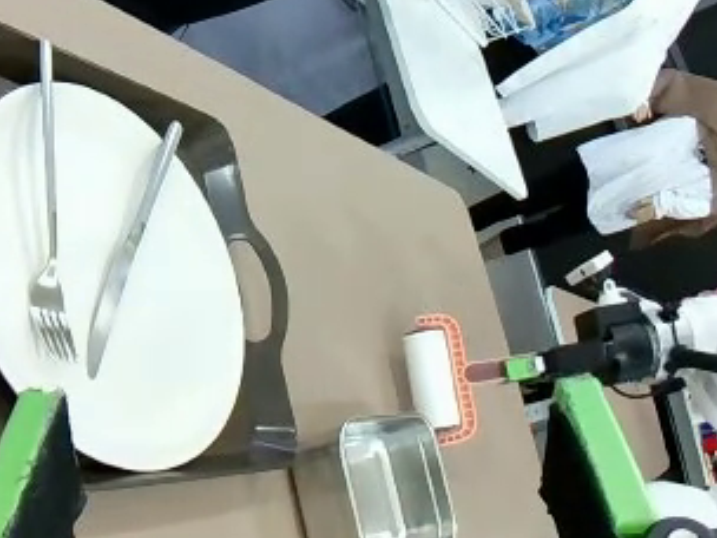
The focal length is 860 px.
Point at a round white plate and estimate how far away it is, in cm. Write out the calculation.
Position in the image: (156, 402)
Endpoints: (11, 92), (184, 462)
Apparent size = sqrt((184 - 11)**2 + (462 - 92)**2) = 408 px
Real size ~ 25.2 cm
Depth = focal length * real size / apparent size = 860 * 25.2 / 408 = 53.1 cm
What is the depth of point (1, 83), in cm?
52.1
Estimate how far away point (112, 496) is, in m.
0.48
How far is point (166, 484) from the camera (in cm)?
52.0
